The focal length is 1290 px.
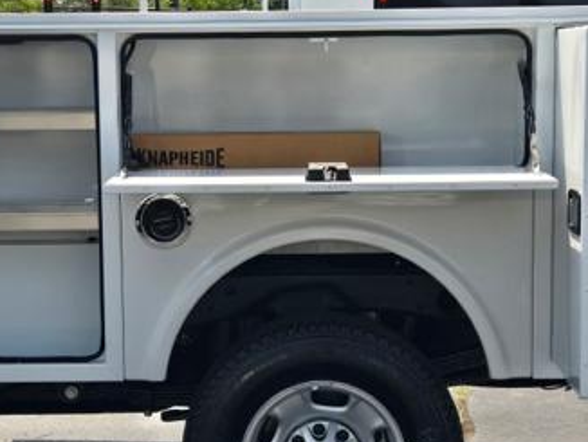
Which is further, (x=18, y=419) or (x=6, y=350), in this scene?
(x=18, y=419)

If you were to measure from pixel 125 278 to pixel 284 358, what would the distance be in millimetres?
584

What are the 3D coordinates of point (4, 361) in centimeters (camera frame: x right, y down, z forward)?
(-99, 48, 437)

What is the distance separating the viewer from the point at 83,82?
14.4ft

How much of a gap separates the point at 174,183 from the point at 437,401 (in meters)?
1.10

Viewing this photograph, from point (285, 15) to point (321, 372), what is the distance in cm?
117

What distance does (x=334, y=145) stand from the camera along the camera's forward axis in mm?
4434

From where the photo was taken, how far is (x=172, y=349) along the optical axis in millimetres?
4338

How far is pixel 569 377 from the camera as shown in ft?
13.8

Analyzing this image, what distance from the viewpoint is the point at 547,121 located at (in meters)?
4.30

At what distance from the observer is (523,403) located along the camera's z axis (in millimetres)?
6899

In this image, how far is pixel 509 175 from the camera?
4161 mm

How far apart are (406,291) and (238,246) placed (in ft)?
2.18

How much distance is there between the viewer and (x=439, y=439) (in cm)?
416

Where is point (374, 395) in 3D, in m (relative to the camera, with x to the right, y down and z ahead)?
(0.26, 0.56, 4.17)

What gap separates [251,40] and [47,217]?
0.92 meters

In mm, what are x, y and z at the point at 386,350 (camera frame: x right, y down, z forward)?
(300, 420, 4183)

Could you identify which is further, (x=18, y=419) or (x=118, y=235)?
(x=18, y=419)

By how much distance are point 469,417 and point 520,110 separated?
2495mm

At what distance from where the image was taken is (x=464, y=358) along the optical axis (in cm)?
459
